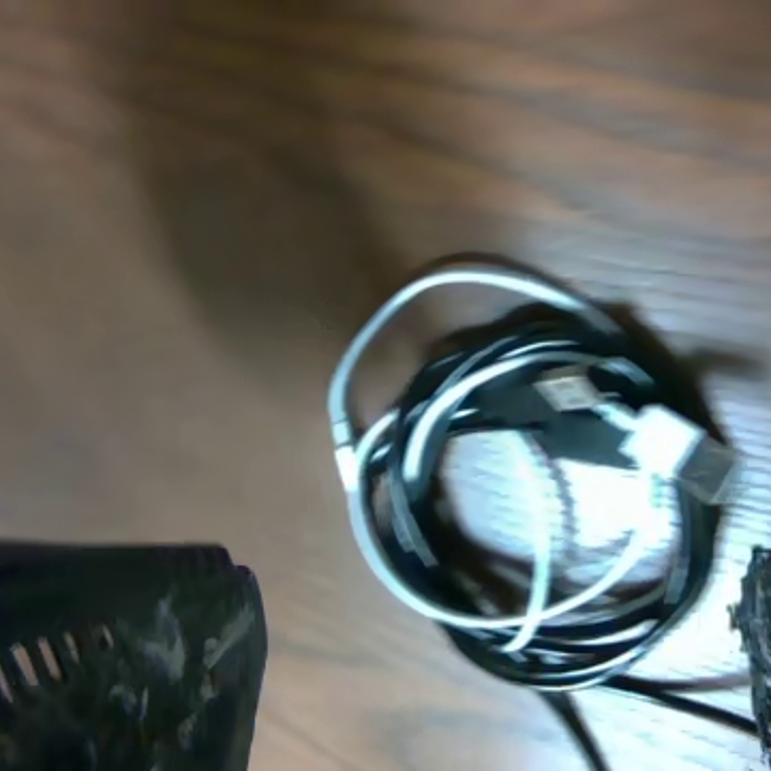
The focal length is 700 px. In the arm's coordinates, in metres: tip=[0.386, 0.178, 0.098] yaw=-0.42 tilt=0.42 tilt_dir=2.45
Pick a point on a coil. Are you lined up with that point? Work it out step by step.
Coil: pixel (525, 504)
Where the gripper would land: (637, 407)
Error right in the picture ≈ -0.034 m
Error up in the picture ≈ -0.041 m
Picture right, in the arm's axes = (cos(yaw), sin(yaw)) = (cos(-0.42), sin(-0.42)) = (0.913, -0.408)
Picture up, in the arm's axes = (-sin(yaw), cos(yaw)) = (0.408, 0.913)
Move = error right × picture right + error up × picture up = -0.034 × (0.913, -0.408) + (-0.041) × (0.408, 0.913) = (-0.048, -0.024) m
Goal = tip + move = (0.386, 0.178) + (-0.048, -0.024) = (0.338, 0.154) m
Distance to move = √((-0.048)² + (-0.024)²) = 0.054 m
Lined up (within 0.02 m)? 0.054 ≥ 0.02, so no
